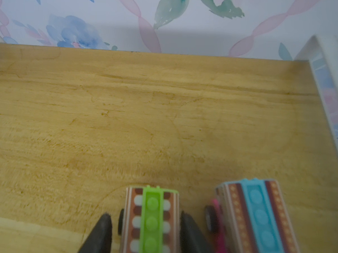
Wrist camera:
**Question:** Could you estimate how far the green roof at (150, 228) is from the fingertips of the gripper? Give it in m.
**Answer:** approx. 0.017 m

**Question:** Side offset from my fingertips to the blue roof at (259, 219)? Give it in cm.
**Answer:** 4.8 cm to the right

